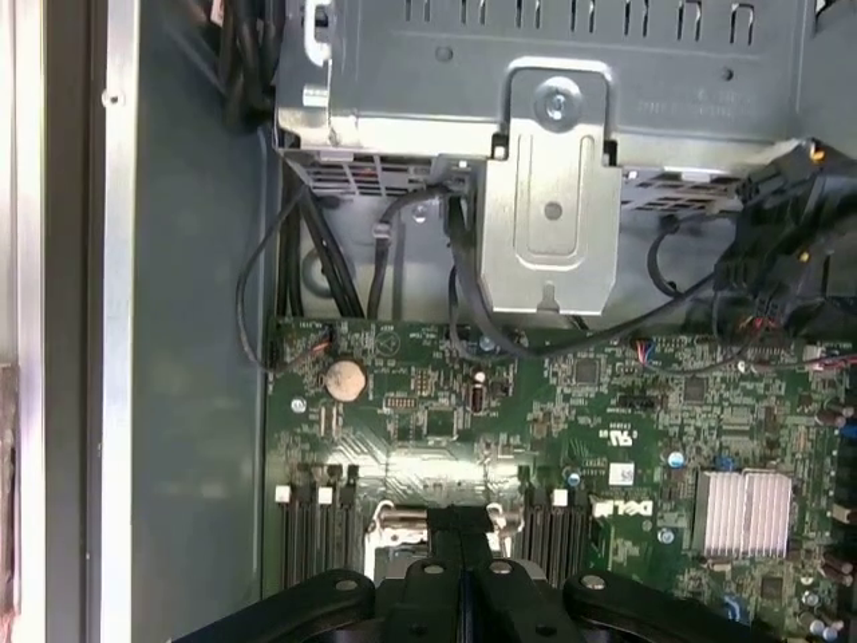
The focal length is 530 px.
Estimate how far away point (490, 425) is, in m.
0.277
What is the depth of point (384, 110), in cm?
18.4
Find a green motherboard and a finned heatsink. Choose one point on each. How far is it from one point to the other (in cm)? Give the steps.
Green motherboard: at (438, 427), depth ~ 27.6 cm
Finned heatsink: at (742, 508), depth ~ 27.4 cm
Gap across the image ~ 16.4 cm
Depth gap = 27.6 - 27.4 = 0.2 cm
Distance = sqrt(gap across the image**2 + depth gap**2) = sqrt(16.4**2 + 0.2**2) = 16.4 cm
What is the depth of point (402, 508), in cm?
27.8
